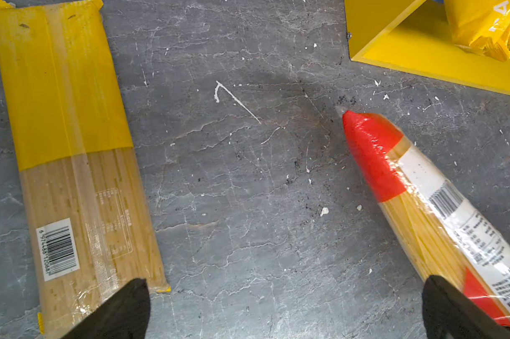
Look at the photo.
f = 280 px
Looking at the image, how far left or right of the fingertips is the yellow bag @ (74, 141)? (in cm) Answer in JSON. Count right as positive.
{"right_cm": -17.7}
How deep is the yellow bag @ (74, 141) relative to the fingertips, in the gripper's pointing direction? (in cm) Answer in JSON.
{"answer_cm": 15.1}
